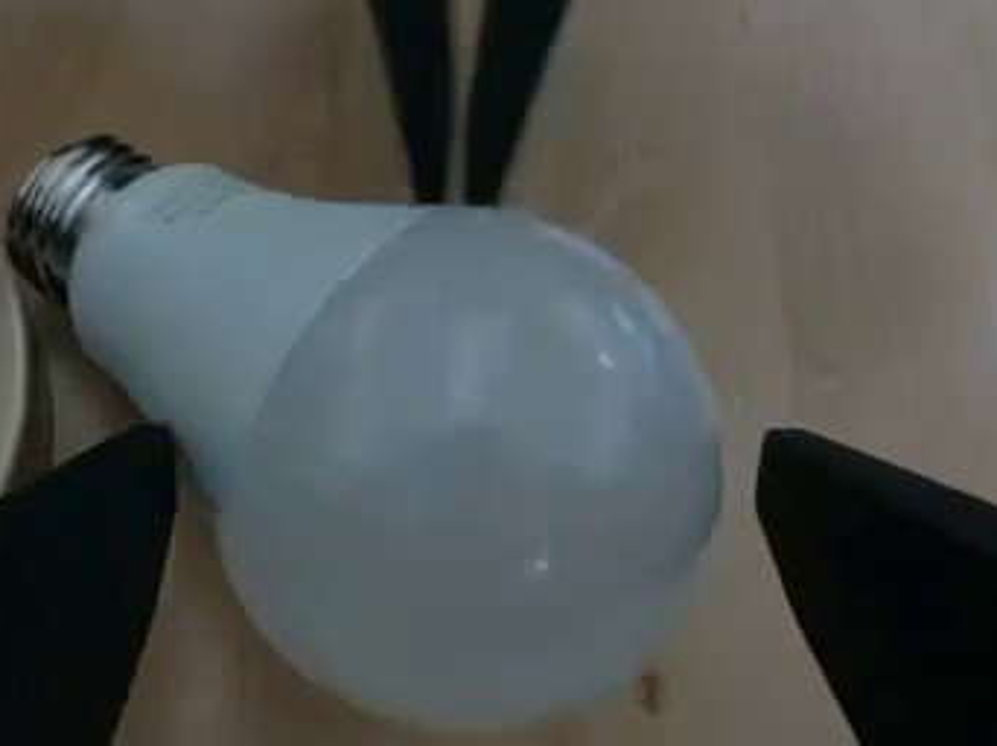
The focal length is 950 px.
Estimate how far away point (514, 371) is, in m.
0.099
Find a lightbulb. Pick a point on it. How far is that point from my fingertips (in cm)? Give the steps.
Where the fingertips would meet: at (458, 458), depth: about 10.9 cm
Lightbulb: at (415, 374), depth: about 9.9 cm
Ahead = object depth - fingertip depth = 9.9 - 10.9 = -1.0 cm
Right of the fingertips: about -0.5 cm
Down from the fingertips: about -1.0 cm
Total distance = sqrt(ahead^2 + right^2 + down^2) = sqrt((-1.0)^2 + (-0.5)^2 + (-1.0)^2) = 1.5 cm
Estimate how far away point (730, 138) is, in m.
0.199
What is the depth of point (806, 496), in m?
0.094
